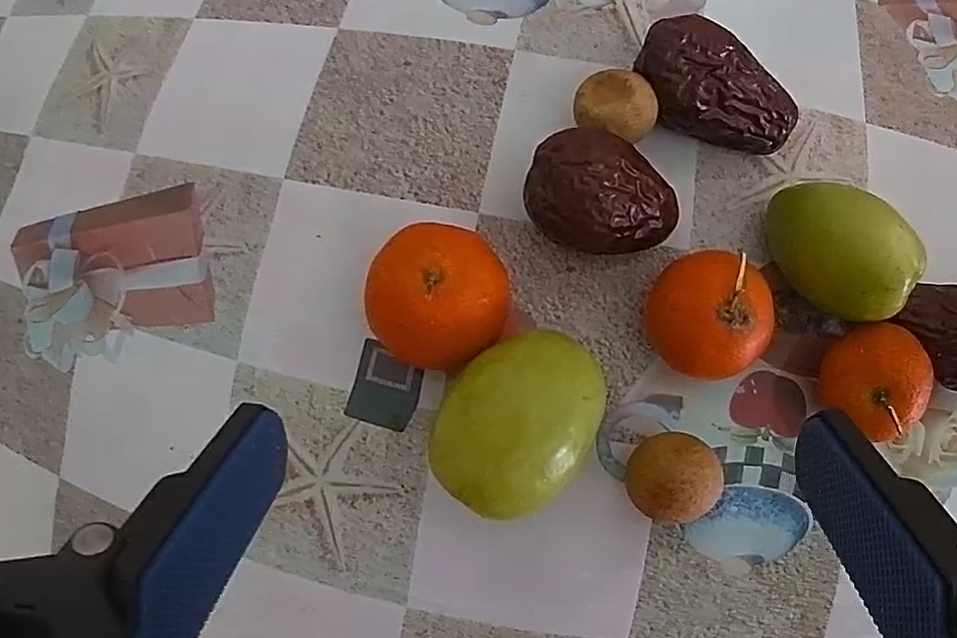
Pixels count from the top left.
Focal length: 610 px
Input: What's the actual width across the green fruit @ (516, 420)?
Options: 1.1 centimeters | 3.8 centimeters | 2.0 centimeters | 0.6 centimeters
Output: 3.8 centimeters
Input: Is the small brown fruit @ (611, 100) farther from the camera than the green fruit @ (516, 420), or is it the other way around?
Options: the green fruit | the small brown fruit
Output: the small brown fruit
